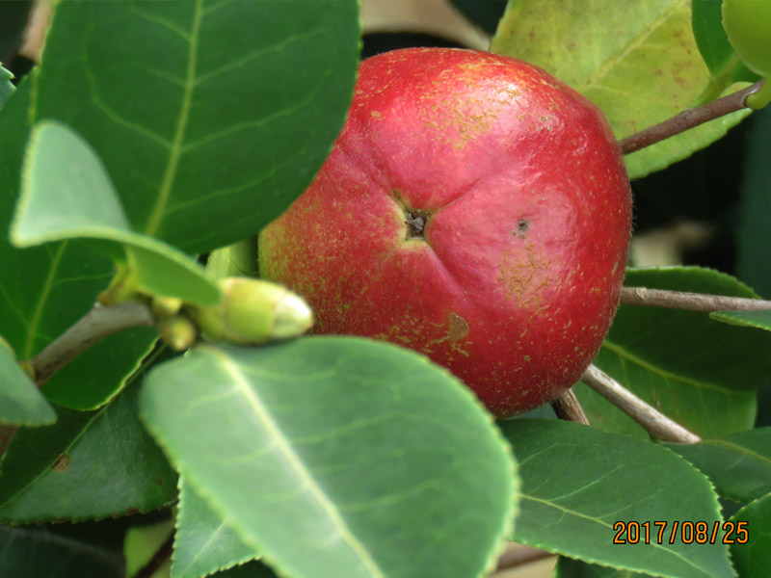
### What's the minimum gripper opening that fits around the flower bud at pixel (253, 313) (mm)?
~8 mm

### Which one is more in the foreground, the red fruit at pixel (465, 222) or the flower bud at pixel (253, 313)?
the flower bud

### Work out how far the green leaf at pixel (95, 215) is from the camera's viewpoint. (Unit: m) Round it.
~0.16 m

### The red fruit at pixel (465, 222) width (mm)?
~51 mm

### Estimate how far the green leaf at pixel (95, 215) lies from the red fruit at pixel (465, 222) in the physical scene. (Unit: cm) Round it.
~7 cm

